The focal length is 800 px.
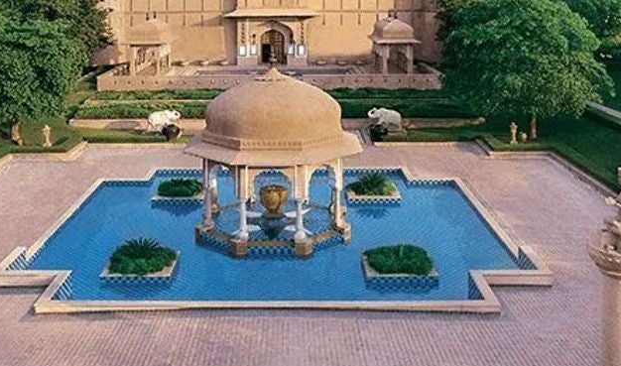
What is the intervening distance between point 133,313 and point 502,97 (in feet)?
51.8

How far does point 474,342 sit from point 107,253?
7.80 m

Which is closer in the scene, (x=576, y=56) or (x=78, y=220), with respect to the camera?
(x=78, y=220)

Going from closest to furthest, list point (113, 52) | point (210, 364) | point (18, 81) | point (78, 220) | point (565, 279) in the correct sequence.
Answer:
point (210, 364) < point (565, 279) < point (78, 220) < point (18, 81) < point (113, 52)

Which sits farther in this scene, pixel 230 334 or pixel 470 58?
pixel 470 58

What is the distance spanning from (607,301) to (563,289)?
6279 millimetres

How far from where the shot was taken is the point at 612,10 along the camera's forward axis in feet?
140

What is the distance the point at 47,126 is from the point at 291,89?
14.1 metres

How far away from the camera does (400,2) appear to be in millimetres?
43233

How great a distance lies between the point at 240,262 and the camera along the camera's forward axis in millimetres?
15674

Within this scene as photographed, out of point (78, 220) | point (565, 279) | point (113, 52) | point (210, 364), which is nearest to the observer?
point (210, 364)

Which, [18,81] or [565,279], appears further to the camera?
[18,81]

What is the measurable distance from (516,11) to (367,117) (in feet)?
22.4

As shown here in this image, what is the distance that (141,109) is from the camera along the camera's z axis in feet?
97.3

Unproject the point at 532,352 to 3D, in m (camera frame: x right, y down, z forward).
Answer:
(3.09, 2.36, 11.53)

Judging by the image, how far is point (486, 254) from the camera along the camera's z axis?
16.0 metres

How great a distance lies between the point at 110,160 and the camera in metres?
24.9

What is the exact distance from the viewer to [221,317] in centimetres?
1270

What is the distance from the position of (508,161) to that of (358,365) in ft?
48.5

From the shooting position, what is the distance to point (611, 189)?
19961 mm

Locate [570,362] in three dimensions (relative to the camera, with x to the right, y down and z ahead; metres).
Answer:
(3.52, 2.42, 11.20)

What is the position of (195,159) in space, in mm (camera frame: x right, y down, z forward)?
(-3491, -725, 24277)

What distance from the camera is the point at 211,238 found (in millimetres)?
16755
